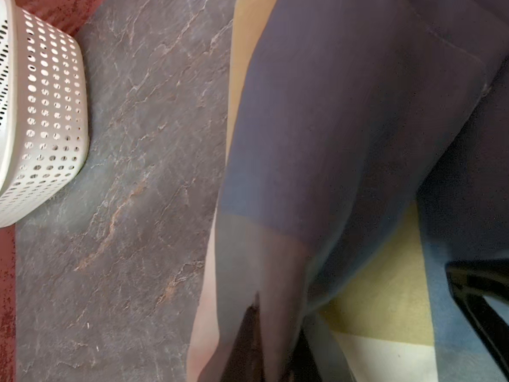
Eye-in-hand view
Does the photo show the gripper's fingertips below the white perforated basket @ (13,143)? Yes
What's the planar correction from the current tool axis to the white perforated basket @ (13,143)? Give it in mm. Left 249 mm; down 31 mm
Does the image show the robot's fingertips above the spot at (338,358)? Yes
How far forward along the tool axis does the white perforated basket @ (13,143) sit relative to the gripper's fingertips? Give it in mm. 191 mm
